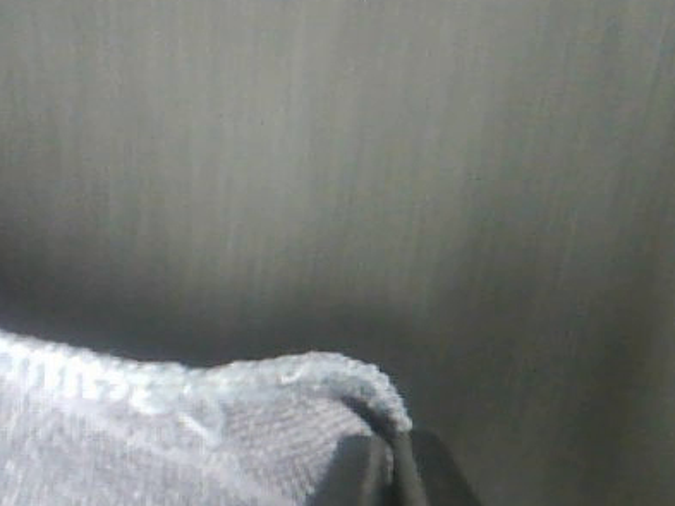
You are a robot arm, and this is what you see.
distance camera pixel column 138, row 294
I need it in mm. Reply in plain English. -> Roughly 174 millimetres.
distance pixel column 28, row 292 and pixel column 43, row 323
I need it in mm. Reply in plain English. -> approx 7 millimetres
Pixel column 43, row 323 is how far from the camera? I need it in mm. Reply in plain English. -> Roughly 172 millimetres.
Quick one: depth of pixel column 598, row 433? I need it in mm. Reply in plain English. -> It's roughly 183 millimetres from the lens.
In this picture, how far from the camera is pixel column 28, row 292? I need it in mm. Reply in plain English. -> Pixel column 28, row 292 sits about 172 millimetres away.
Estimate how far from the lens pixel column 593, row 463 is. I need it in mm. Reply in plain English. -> Looks like 182 millimetres.
